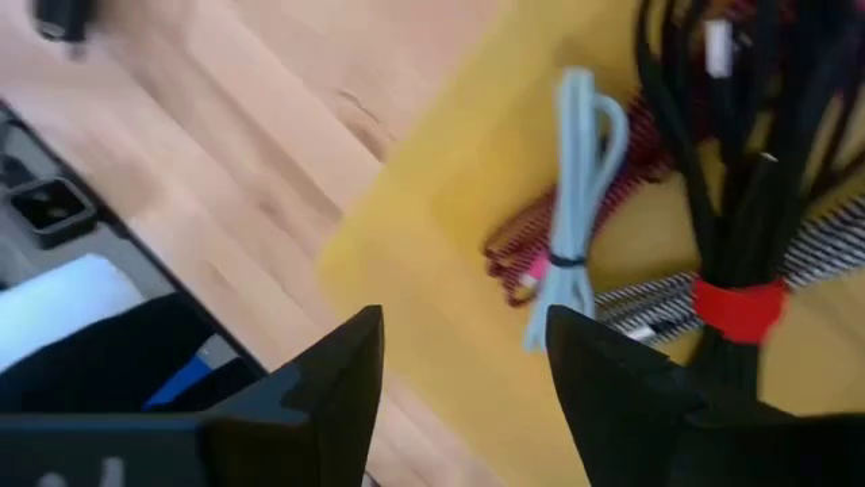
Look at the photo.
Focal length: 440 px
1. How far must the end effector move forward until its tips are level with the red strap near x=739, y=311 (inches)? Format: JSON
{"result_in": 0.7}
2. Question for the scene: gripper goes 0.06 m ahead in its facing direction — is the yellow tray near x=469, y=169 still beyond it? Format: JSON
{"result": true}
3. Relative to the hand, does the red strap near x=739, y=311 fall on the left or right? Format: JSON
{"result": "right"}
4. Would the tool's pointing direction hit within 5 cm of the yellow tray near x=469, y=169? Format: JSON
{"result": true}
